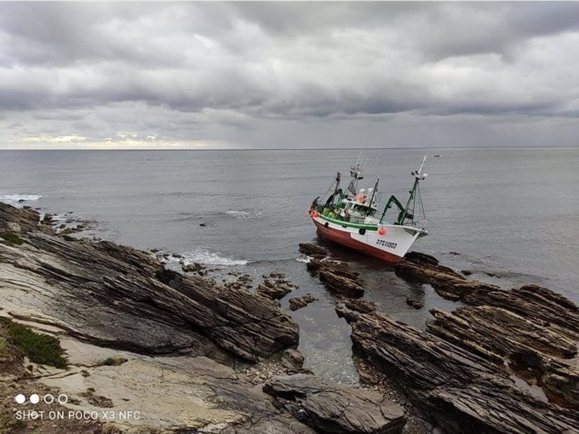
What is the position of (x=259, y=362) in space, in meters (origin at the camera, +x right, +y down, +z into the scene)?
(-2.05, 9.95, 25.91)

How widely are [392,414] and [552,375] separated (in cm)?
1220

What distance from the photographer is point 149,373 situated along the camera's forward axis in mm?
18325

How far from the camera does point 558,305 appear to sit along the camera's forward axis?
111ft

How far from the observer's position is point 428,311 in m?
36.1

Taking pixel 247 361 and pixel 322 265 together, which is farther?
pixel 322 265

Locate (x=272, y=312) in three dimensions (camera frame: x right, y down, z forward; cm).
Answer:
(-130, 755, 2995)

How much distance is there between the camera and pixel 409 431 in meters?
20.0

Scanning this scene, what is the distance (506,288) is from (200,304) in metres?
34.0

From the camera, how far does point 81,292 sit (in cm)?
2531

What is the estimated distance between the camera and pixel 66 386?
48.9 feet

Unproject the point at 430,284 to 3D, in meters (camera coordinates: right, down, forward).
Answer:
(15.99, 7.71, 43.25)

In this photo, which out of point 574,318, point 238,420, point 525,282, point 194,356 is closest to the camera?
point 238,420

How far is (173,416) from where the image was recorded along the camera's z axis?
14.6m

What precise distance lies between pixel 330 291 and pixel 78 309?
2484cm

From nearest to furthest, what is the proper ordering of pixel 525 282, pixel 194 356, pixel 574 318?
pixel 194 356, pixel 574 318, pixel 525 282

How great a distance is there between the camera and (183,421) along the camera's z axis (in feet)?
47.7

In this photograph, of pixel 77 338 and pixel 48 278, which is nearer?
pixel 77 338

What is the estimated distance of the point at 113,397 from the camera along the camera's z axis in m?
15.0

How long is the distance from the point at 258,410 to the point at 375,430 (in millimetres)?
5508

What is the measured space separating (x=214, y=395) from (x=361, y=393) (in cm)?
791

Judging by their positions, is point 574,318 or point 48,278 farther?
point 574,318

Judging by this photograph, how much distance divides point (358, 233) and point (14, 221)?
149 ft
